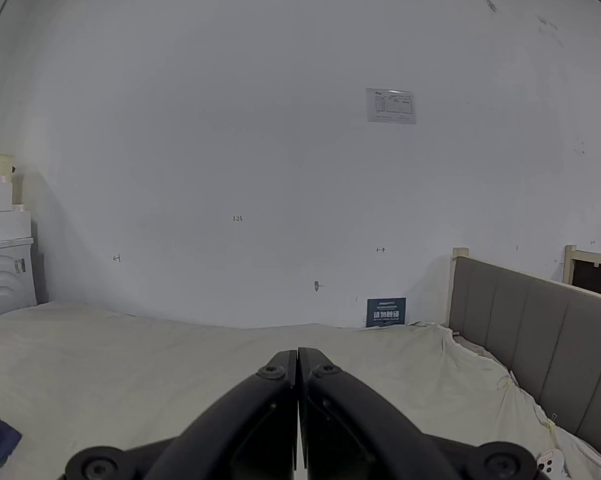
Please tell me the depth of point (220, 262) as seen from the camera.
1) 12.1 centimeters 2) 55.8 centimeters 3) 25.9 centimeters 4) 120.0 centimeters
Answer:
4) 120.0 centimeters
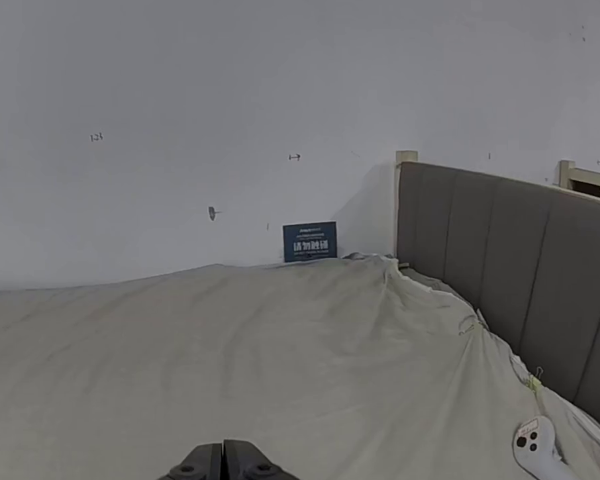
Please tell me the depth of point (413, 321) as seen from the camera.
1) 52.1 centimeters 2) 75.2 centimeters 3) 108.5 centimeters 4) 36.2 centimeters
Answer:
2) 75.2 centimeters
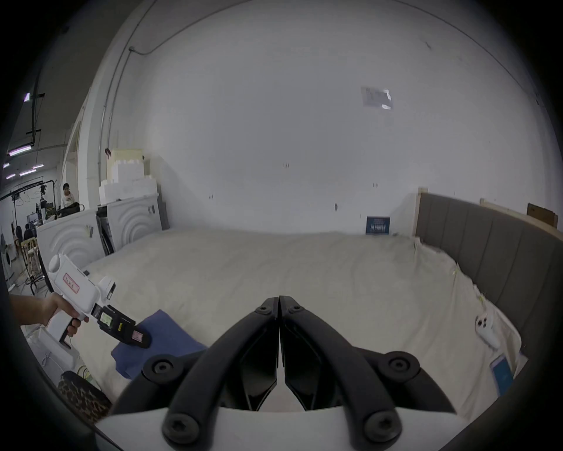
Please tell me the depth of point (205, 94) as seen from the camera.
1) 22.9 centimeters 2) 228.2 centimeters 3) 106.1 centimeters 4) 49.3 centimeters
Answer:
3) 106.1 centimeters
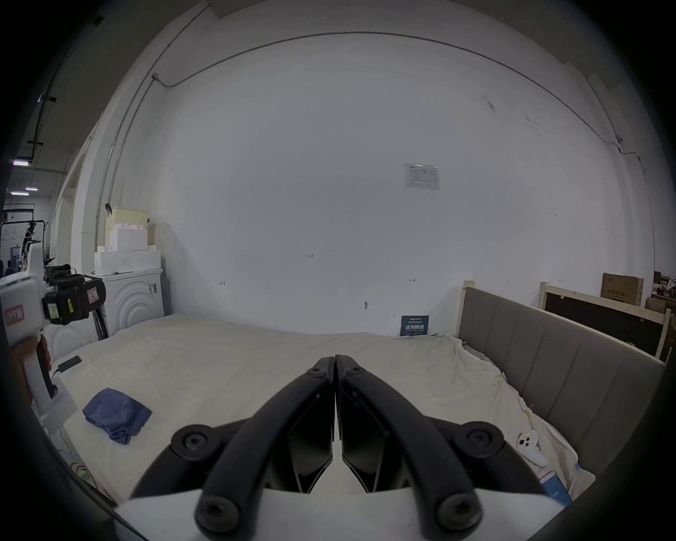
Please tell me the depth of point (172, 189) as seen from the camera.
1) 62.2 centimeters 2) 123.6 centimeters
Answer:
2) 123.6 centimeters
